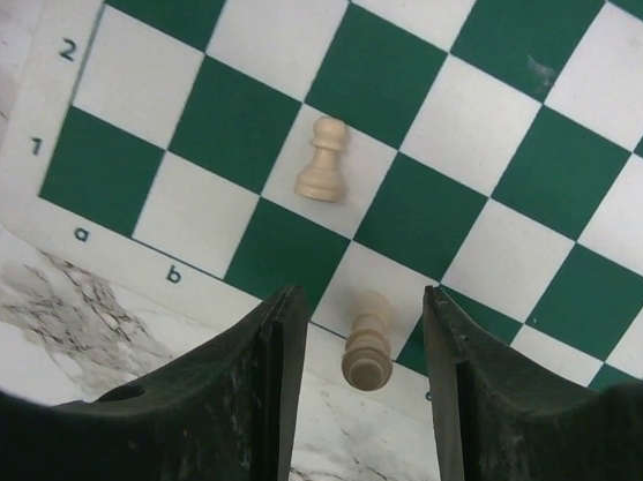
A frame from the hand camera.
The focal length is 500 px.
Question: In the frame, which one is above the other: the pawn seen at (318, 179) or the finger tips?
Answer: the pawn seen at (318, 179)

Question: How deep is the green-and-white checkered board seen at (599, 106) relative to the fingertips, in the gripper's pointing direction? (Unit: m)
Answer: 0.063

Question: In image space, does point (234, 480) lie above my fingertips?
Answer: no

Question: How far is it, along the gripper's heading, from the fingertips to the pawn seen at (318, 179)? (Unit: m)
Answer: 0.046

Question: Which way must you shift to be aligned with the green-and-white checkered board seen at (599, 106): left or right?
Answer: right

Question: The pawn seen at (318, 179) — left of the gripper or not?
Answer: yes

